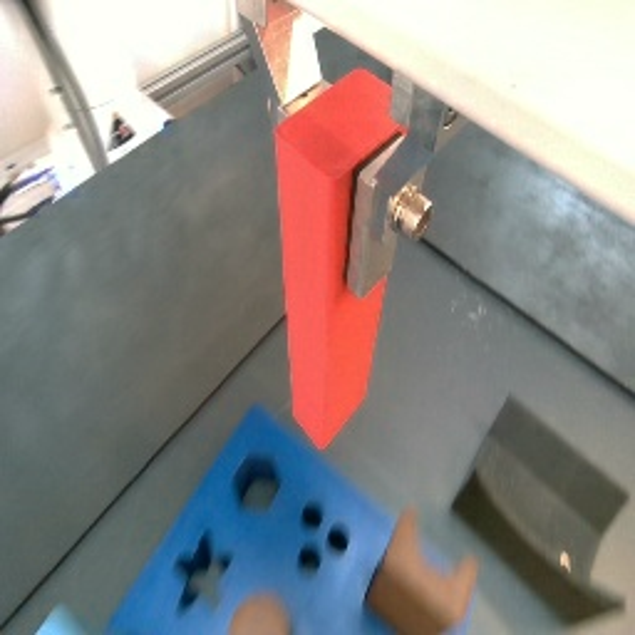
Distance between the bar near x=331, y=271 and pixel x=527, y=261 please
Measure in centimetres.
43.6
How far is the bar near x=331, y=271 from where the picture was taken? Measure in centimetres.
15.1
Roughly how far is pixel x=112, y=291 from pixel x=556, y=107 in the actual scene? Measure in centimetres.
39.5
Seen from the camera, which is farther off, pixel x=152, y=125 or pixel x=192, y=452?
pixel x=152, y=125
closer to camera: pixel x=621, y=360 or pixel x=112, y=291?
pixel x=112, y=291
Compute the depth difference, pixel x=125, y=472 minus pixel x=556, y=107. Measure in centimetres.
32.1
What distance separates pixel x=527, y=261 from the camera? Measure in centimetres.
49.1
